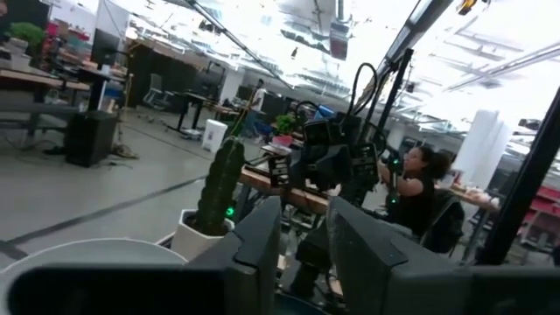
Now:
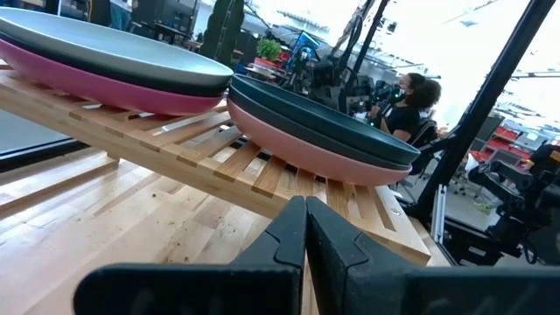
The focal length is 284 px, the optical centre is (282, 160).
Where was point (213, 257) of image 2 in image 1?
out of view
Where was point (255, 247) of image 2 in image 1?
on the gripper
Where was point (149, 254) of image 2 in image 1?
out of view
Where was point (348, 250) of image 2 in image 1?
on the gripper
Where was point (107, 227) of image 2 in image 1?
out of view
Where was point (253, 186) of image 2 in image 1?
out of view
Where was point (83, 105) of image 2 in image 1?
out of view
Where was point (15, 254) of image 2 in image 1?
out of view
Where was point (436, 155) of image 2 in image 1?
hidden
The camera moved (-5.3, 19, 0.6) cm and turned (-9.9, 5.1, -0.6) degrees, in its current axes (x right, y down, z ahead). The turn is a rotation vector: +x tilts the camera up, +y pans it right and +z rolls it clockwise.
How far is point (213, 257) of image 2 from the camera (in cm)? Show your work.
In image 1: out of view, so can't triangulate
Depth ≈ 37.8 cm
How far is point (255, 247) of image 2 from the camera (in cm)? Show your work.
In image 1: it moves with the camera, so can't triangulate
Depth ≈ 6.6 cm
